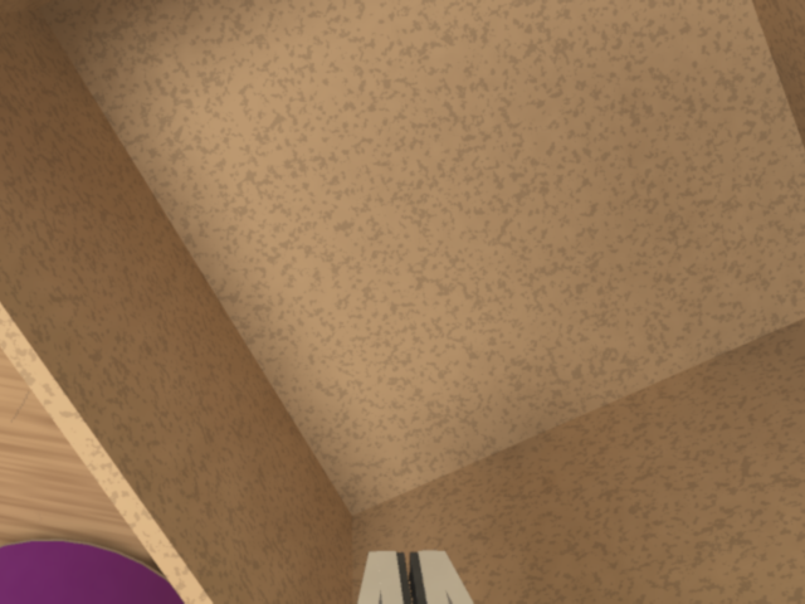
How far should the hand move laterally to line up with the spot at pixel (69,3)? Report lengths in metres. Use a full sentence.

To be in line with the spot at pixel (69,3), the fingertips should slide 0.063 metres left.

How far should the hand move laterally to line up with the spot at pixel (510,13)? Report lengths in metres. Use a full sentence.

To be in line with the spot at pixel (510,13), the fingertips should slide 0.028 metres right.

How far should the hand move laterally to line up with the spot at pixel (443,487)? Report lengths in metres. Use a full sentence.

To be in line with the spot at pixel (443,487), the fingertips should slide 0.020 metres right.

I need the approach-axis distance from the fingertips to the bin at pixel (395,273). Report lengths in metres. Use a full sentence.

Counting only the direction the gripper points, the bin is ahead of the jaw tips by 0.099 metres.

